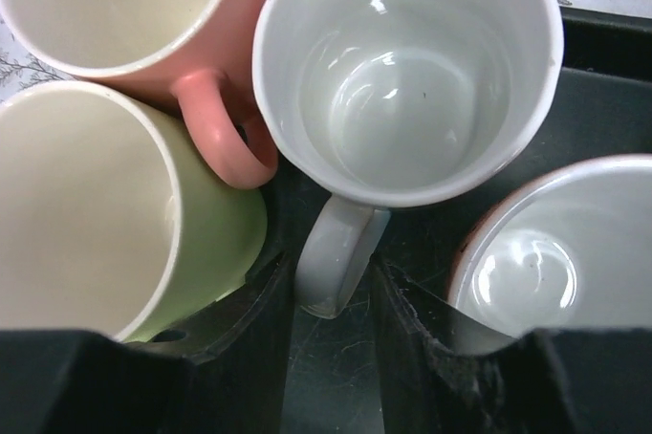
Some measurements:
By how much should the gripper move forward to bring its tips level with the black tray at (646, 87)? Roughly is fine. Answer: 8 cm
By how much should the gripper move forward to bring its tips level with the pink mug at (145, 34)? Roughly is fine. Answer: 9 cm
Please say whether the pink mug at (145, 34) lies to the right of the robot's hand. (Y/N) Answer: N
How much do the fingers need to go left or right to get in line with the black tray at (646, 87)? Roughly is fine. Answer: 14 cm right
